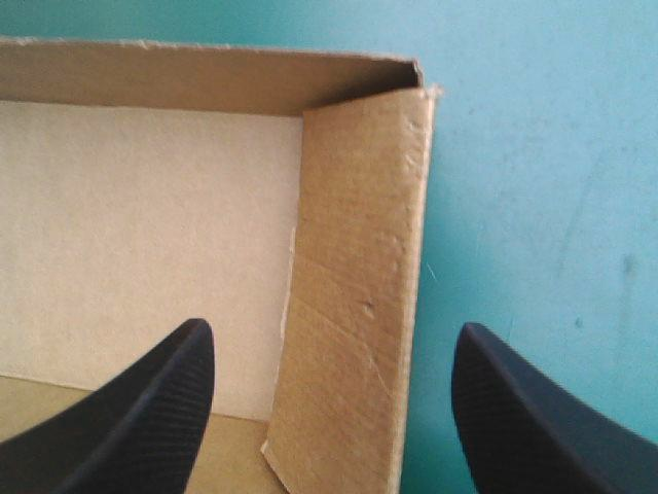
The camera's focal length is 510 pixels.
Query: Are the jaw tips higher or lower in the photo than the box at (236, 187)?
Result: lower
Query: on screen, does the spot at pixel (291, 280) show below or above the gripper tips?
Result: above
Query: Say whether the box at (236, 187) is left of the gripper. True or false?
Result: true
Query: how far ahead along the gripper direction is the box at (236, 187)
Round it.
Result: 0.18 m
